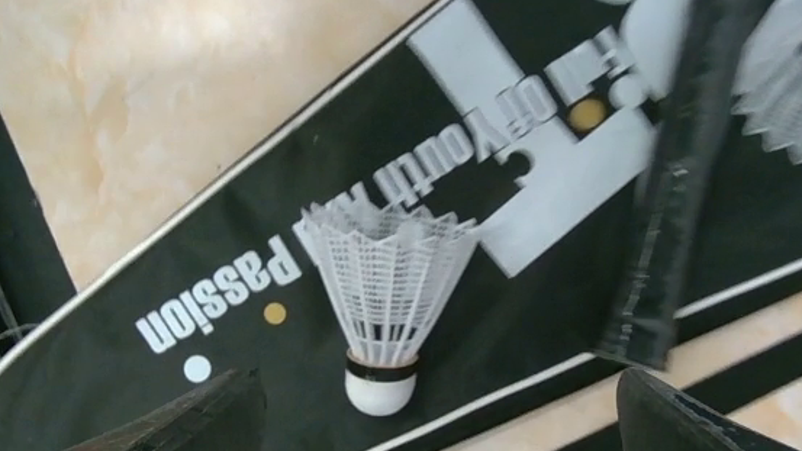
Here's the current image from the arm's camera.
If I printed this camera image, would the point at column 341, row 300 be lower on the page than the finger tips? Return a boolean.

False

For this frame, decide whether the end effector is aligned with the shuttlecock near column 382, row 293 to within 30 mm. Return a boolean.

False

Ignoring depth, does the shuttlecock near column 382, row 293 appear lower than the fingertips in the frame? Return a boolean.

False

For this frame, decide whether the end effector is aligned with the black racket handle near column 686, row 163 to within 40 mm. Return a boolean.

False

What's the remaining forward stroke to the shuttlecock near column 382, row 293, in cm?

5.9

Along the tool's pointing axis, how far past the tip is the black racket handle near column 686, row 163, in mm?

108

